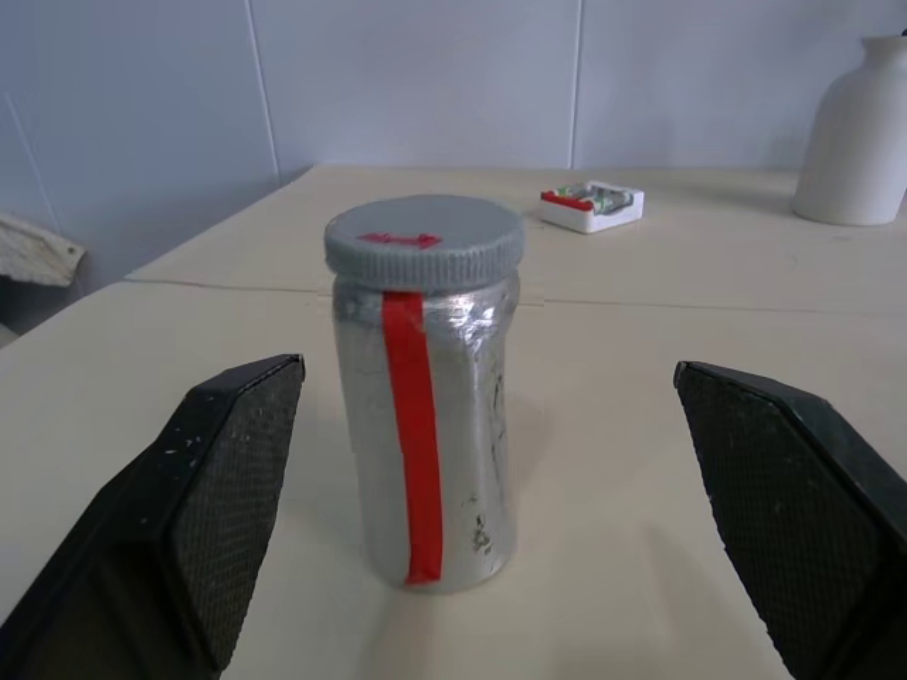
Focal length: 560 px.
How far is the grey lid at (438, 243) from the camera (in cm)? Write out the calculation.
Real size: about 4.4 cm
Edge pixels: (325, 243), (523, 243)
Apparent size = 523 - 325 = 198 px
Distance from the camera = focal length * real size / apparent size = 560 * 4.4 / 198 = 12.4 cm
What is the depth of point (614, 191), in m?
0.471
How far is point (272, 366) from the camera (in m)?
0.090
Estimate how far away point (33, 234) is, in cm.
82.6
